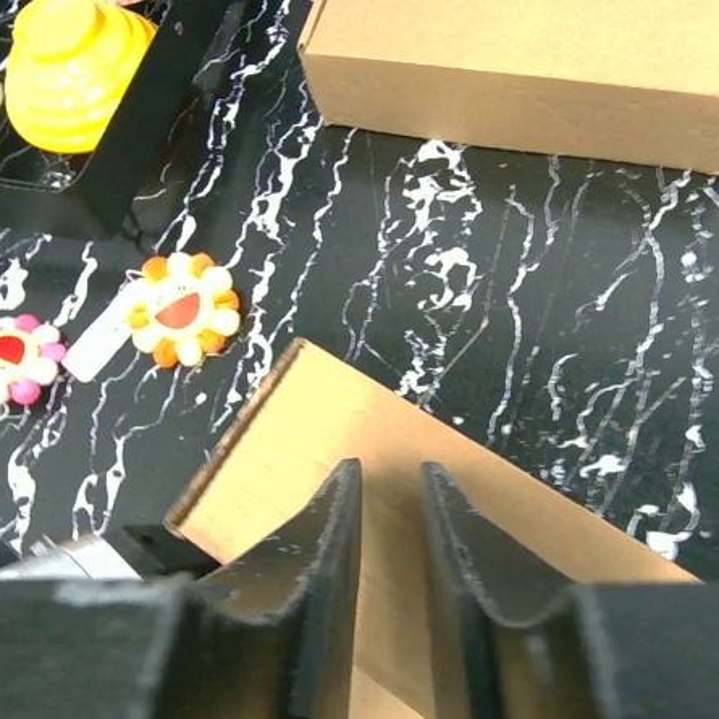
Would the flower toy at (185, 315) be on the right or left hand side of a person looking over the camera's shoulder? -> left
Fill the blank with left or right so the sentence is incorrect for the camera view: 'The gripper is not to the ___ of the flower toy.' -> right
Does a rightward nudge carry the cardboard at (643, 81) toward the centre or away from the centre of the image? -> away from the centre
